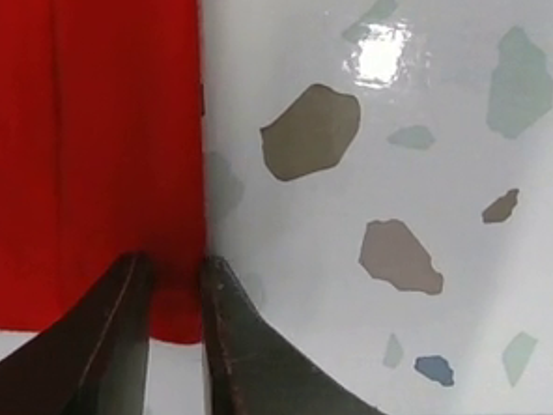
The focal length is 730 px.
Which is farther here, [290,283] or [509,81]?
[290,283]

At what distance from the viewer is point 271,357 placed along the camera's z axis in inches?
3.63

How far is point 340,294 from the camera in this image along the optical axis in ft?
0.52

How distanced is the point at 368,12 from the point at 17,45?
0.204 ft

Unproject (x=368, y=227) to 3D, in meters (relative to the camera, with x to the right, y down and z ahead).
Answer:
(0.018, 0.004, 0.149)

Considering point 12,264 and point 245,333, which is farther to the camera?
point 12,264

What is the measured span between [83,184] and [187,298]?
33 millimetres

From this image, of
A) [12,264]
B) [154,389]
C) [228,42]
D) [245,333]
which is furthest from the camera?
[154,389]

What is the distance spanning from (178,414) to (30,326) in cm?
4.2

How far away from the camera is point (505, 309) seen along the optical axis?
0.528 ft

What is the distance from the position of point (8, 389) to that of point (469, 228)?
0.10m

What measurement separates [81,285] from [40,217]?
1.8 centimetres

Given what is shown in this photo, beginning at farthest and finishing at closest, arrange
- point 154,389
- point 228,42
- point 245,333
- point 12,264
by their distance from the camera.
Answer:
point 154,389 > point 12,264 > point 228,42 > point 245,333

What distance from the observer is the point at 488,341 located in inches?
6.52

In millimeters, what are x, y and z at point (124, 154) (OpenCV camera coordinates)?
(-29, -10, 137)

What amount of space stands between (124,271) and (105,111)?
0.03 meters

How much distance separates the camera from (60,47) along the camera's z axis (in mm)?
125

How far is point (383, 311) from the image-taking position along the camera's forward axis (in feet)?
0.53

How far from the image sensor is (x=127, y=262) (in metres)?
0.13

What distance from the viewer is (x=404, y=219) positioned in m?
0.15

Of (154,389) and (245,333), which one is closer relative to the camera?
(245,333)

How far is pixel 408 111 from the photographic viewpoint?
0.445 ft

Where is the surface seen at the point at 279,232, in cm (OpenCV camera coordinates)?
(0.0, 0.5, 14.9)
